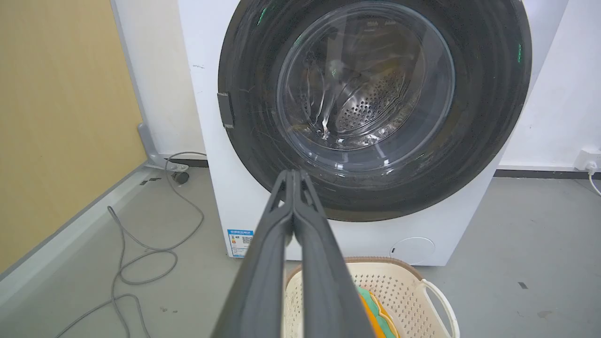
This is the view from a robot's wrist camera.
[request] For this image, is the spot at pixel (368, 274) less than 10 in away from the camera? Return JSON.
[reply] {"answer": false}
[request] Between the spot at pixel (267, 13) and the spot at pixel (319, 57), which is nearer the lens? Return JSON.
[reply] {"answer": "spot at pixel (267, 13)"}
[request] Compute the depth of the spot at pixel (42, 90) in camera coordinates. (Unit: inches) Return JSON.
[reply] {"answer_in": 24.5}
